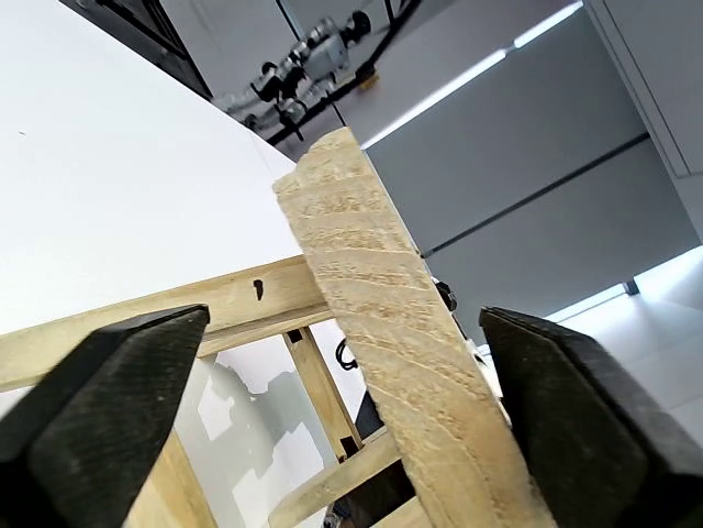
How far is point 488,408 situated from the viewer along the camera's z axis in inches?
2.93

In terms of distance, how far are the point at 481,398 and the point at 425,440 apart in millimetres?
16

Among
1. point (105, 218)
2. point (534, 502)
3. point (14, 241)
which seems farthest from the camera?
point (105, 218)

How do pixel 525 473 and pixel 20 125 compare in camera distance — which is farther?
pixel 20 125

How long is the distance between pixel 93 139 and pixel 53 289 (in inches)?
6.99

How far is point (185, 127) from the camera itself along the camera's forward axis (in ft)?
1.612

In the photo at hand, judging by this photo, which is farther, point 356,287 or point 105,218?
point 105,218

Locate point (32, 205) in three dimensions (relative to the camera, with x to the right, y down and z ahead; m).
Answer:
(-0.227, -0.059, 0.236)

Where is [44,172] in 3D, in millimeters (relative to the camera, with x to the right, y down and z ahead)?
(-237, -90, 256)

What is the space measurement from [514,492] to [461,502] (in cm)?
1.1

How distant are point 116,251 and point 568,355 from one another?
0.330 metres

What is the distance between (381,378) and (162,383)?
5.1cm

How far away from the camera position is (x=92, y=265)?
25.9 centimetres

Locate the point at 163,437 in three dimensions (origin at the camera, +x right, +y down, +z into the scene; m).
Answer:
(-0.044, 0.035, 0.079)

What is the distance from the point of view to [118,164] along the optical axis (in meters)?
0.332

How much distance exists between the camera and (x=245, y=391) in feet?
1.112

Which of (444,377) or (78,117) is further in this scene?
(78,117)

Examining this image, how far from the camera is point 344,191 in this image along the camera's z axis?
93 millimetres

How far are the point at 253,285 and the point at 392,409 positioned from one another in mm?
75

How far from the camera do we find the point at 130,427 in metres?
0.065

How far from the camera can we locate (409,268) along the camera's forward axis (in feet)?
0.282

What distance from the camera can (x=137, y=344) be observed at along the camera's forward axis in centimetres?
6.6

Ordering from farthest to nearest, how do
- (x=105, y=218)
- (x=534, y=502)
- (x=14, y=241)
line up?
(x=105, y=218), (x=14, y=241), (x=534, y=502)
